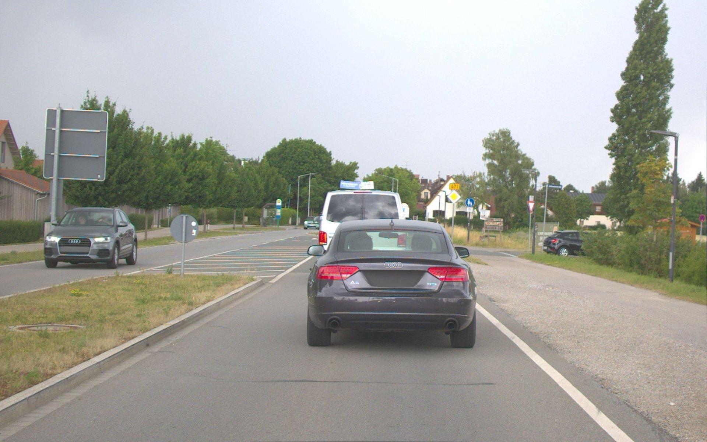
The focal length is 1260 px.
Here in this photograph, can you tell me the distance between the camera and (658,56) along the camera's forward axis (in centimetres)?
7017

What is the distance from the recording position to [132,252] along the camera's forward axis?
109 feet

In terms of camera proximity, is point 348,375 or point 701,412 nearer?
point 701,412

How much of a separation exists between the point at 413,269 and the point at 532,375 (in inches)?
64.5

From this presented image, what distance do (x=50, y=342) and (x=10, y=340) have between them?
1.40 feet

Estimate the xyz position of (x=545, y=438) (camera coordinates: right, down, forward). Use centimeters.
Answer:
(131, 149, 855)

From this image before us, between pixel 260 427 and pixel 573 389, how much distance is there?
330 cm

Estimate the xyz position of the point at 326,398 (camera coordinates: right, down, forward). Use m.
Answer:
(-0.20, 1.44, 10.01)

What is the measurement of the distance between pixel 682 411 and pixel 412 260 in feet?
10.8

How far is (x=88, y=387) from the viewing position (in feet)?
34.6

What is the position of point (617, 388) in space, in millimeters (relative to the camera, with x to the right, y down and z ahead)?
(2472, 1581, 11702)

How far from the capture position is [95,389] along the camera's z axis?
1037 cm

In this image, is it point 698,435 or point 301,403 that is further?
point 301,403

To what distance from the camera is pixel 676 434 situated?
921 centimetres

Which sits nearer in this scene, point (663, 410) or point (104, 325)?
point (663, 410)

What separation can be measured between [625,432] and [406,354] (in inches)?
181

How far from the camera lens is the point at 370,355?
13.1 meters

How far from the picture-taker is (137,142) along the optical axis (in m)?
63.1

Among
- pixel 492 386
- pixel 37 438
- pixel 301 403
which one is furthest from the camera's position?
pixel 492 386

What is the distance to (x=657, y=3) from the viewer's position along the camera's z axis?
69.6 metres

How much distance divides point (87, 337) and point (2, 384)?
343cm

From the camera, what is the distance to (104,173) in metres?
51.4

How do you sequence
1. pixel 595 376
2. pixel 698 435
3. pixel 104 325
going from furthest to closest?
pixel 104 325 > pixel 595 376 > pixel 698 435
